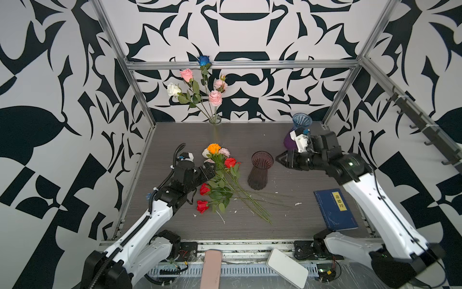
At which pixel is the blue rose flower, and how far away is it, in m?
(204, 61), 0.882 m
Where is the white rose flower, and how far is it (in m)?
(173, 89), 0.766 m
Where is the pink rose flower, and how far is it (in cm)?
(187, 74), 84.2 cm
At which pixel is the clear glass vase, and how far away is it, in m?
(214, 119), 0.999 m
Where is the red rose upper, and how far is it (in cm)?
(230, 162), 97.8 cm
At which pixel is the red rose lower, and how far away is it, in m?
(202, 206), 0.838 m
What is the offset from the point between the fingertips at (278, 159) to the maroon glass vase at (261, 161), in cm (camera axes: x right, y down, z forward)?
-4.1, 2.3, 13.9
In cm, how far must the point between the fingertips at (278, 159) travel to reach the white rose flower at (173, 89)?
51.7
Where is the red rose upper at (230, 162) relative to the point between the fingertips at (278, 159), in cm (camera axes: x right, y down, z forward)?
-19.0, 4.6, 27.2
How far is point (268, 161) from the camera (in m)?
0.825
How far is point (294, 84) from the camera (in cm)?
108.0
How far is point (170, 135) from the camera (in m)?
1.224
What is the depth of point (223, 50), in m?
0.942
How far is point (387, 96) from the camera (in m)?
0.758
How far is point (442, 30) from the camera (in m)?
0.598
